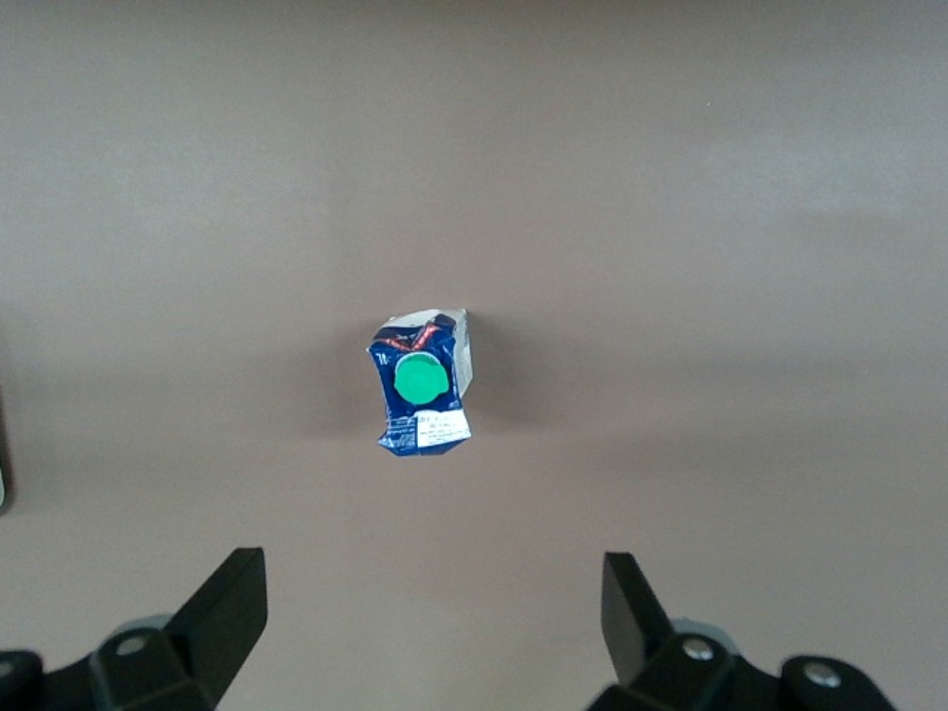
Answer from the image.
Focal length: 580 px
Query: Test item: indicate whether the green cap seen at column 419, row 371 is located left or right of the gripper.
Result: The answer is left.
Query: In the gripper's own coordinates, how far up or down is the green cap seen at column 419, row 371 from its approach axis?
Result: It's 1.1 in up.
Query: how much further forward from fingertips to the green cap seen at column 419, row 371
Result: It's 8.4 in.
